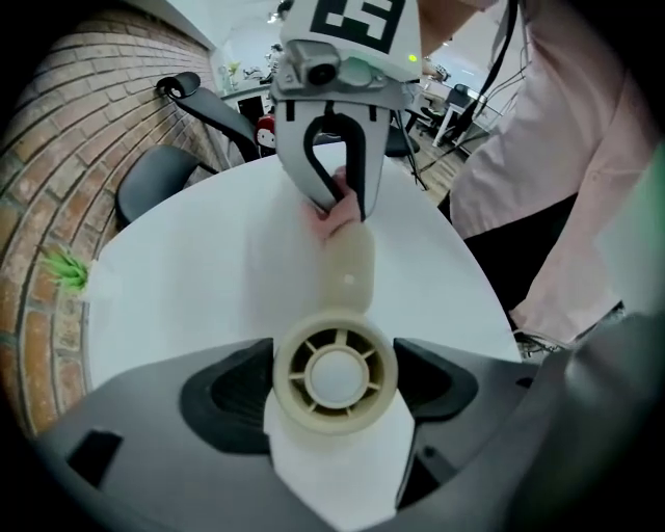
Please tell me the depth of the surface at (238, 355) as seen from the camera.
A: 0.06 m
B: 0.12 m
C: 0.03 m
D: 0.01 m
A: 0.06 m

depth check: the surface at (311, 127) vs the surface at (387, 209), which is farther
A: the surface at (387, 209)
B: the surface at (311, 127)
A: the surface at (387, 209)

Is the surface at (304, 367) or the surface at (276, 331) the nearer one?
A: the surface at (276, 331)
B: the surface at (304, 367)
B: the surface at (304, 367)

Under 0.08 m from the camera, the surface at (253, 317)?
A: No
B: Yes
A: No

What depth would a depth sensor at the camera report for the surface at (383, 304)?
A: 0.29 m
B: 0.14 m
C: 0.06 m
B: 0.14 m

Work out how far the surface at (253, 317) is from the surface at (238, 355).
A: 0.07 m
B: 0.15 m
A: 0.07 m

